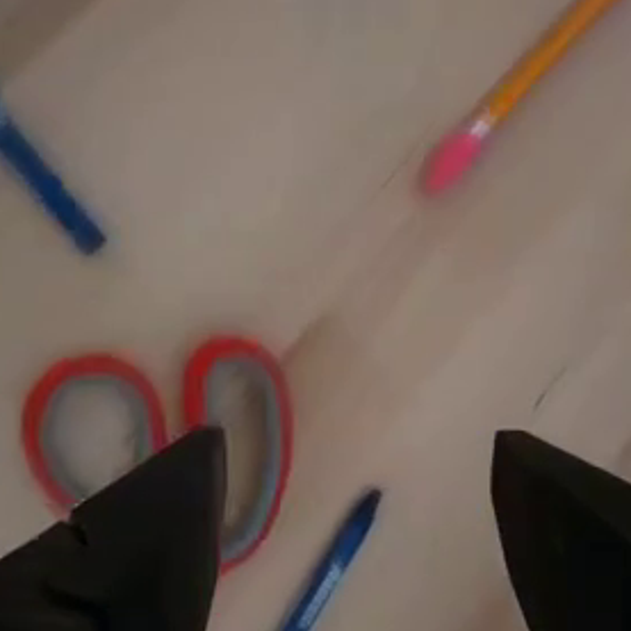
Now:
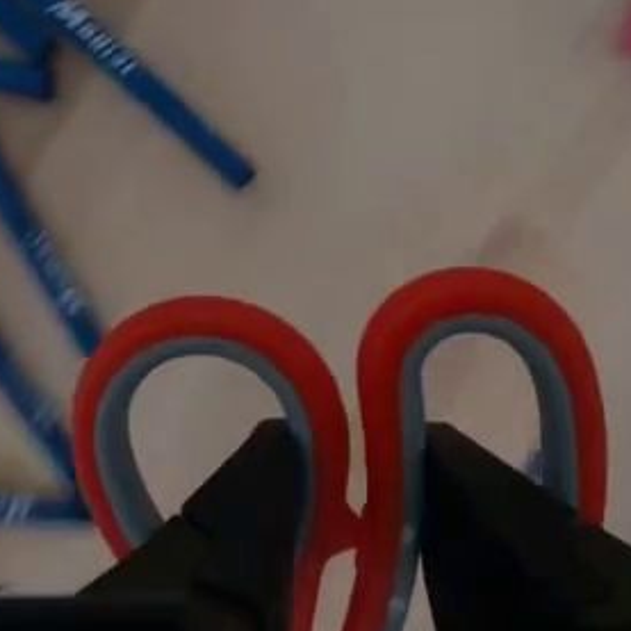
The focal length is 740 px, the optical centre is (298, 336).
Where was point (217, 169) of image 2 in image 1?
[70, 232]
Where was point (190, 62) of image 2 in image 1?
[57, 131]
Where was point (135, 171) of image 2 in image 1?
out of view
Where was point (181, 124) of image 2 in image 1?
[41, 183]
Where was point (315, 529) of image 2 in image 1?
on the gripper
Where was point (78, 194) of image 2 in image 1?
out of view
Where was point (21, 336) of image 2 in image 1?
out of view
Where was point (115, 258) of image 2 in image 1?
out of view
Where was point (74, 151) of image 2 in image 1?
out of view
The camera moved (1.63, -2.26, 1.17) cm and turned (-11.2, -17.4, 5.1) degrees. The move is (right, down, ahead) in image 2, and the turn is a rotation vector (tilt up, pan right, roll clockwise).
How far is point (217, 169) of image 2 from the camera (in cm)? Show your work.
Match in image 1: (70, 232)
Lens distortion: small
Corrected for the turn = (70, 232) rotated by (11.2, 17.4, -5.1) degrees = (282, 97)
Parallax in y = 97 - 169 = -72 px
Pixels from centre = 97 - 336 = -239 px
Depth = (focal length * move down - pixels from centre * move ahead) / parallax = (740 * (-2.26) - (-239) * 1.17) / (-72) = (-1672.4 - (-279.63)) / (-72) = -1392.77 / (-72) = 19.3 cm
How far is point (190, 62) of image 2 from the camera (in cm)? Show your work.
Match in image 1: (57, 131)
Lens distortion: small
Corrected for the turn = (57, 131) rotated by (11.2, 17.4, -5.1) degrees = (258, -7)
Parallax in y = -7 - 62 = -69 px
Pixels from centre = -7 - 336 = -343 px
Depth = (focal length * move down - pixels from centre * move ahead) / parallax = (740 * (-2.26) - (-343) * 1.17) / (-69) = (-1672.4 - (-401.31)) / (-69) = -1271.09 / (-69) = 18.4 cm
